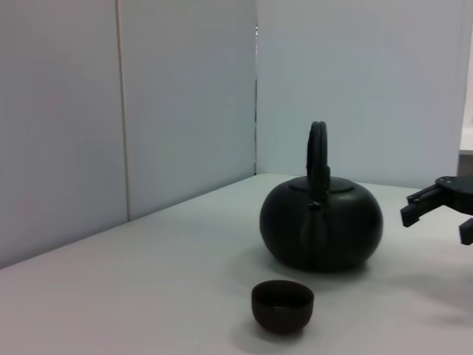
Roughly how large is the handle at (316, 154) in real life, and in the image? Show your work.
Physical size ≈ 8.4 cm
Edges: (314, 122), (321, 201)
Size in the image = √((321 − 314)² + (201 − 122)²) = 79 px
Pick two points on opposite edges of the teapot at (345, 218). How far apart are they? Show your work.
Physical size ≈ 11.6 cm
Edges: (286, 181), (380, 240)
Size in the image = √((380 − 286)² + (240 − 181)²) = 111 px
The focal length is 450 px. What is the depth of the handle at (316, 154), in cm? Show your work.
Distance = focal length × physical size / size in the image = 450 × 8.4 / 79 = 47.8 cm
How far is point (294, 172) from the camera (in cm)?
97.5
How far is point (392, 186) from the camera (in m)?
0.882
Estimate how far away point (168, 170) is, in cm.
73.6
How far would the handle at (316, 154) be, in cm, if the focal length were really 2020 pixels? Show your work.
Distance = focal length × physical size / size in the image = 2020 × 8.4 / 79 = 214.8 cm
